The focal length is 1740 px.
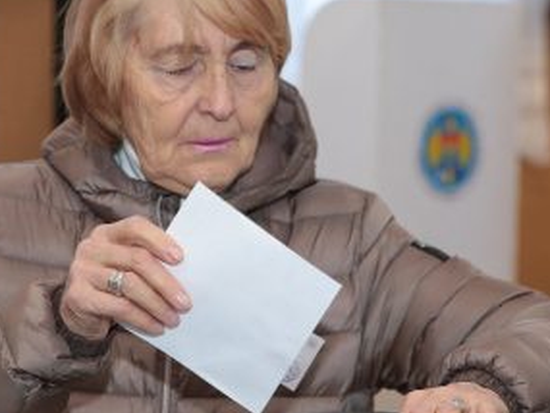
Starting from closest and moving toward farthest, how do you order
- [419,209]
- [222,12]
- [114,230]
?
[114,230] < [222,12] < [419,209]

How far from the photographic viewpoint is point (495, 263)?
3626 millimetres

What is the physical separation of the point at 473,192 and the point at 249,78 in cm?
195

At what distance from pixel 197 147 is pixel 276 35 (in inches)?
5.3

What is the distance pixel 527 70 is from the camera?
507 centimetres

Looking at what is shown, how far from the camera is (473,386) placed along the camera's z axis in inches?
58.2

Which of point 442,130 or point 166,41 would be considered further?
point 442,130

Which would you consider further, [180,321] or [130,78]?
[130,78]

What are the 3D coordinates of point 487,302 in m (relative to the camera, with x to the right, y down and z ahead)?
(0.22, 0.10, 1.77)

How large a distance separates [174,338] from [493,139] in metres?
2.37

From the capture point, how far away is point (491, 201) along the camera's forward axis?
12.0 feet

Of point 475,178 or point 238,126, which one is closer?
point 238,126

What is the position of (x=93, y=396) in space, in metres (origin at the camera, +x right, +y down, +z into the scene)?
(-0.18, 0.18, 1.68)

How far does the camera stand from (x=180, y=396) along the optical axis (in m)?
1.70

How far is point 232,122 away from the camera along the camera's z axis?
1.72m

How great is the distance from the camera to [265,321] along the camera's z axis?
1.41m

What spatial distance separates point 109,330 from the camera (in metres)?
1.43

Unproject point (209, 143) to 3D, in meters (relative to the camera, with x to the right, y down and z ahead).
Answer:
(-0.06, -0.06, 1.72)

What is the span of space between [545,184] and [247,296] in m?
4.05

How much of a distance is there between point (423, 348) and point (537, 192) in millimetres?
3605

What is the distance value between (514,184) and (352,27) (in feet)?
1.80

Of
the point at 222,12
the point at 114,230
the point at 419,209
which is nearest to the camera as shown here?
the point at 114,230

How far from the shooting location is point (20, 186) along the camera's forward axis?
5.80 feet
